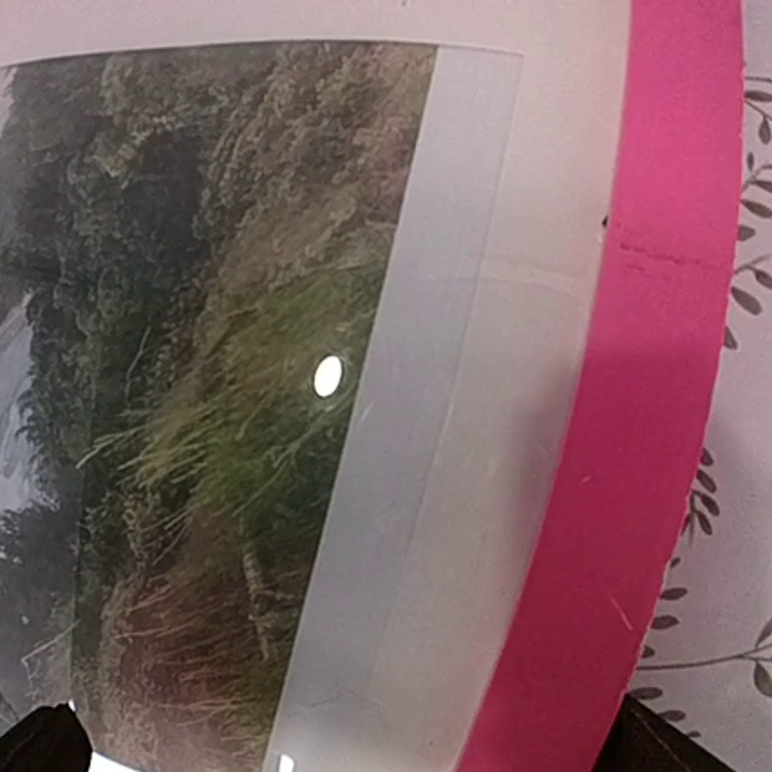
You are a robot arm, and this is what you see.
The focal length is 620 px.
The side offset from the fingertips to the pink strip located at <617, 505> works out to 45 millimeters right.
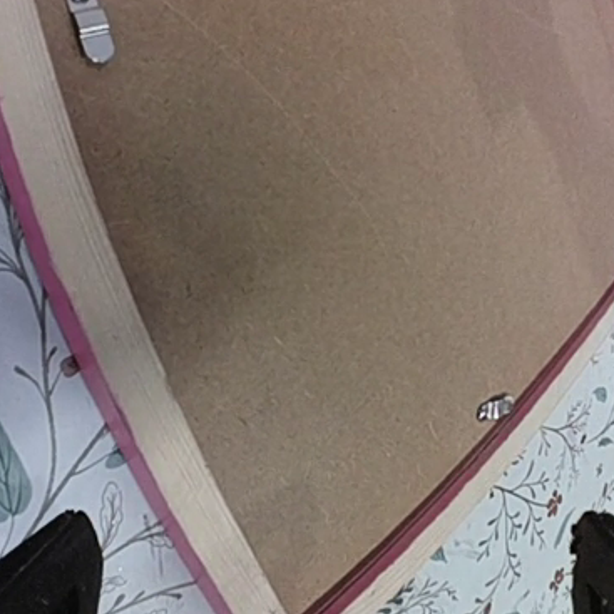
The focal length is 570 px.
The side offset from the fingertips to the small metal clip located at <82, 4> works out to 61 millimeters left.
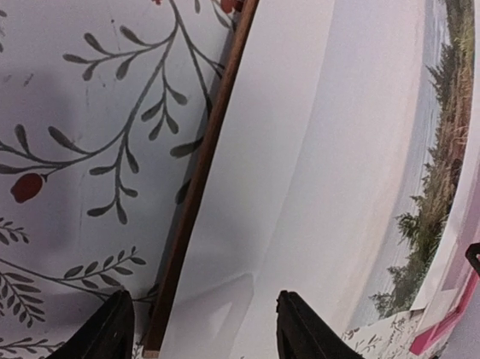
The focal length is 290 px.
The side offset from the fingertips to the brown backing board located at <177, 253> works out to 10 millimeters left.
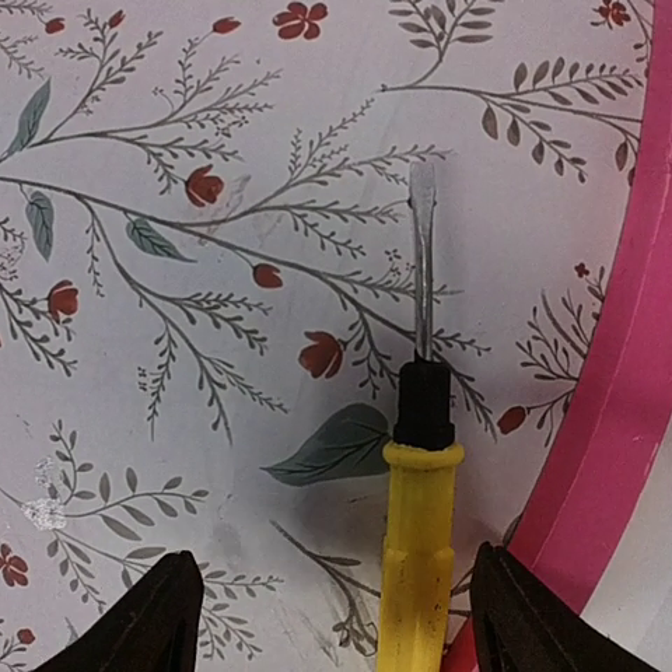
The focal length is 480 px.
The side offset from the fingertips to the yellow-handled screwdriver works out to 20 millimeters right.
